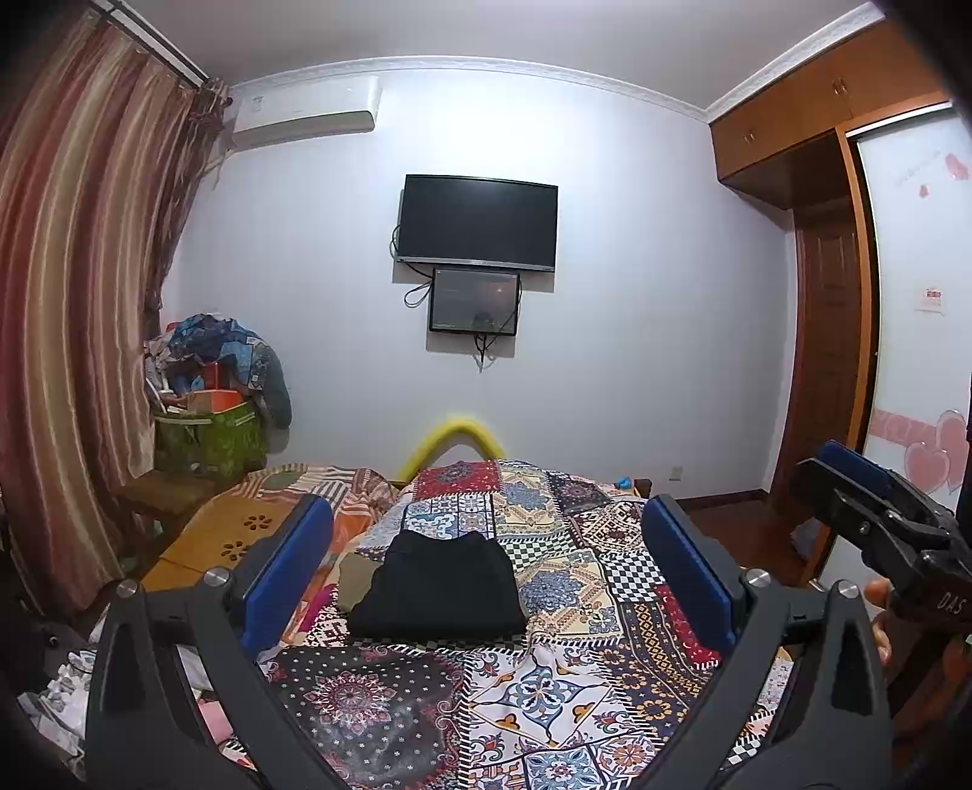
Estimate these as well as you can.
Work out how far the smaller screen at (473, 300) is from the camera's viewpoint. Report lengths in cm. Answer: around 163.2 cm
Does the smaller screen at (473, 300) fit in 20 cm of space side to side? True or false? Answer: false
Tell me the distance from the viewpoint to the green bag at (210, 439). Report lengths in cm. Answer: around 123.6 cm
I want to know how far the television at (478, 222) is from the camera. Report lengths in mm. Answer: around 1569 mm
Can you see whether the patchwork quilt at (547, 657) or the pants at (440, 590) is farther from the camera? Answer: the pants
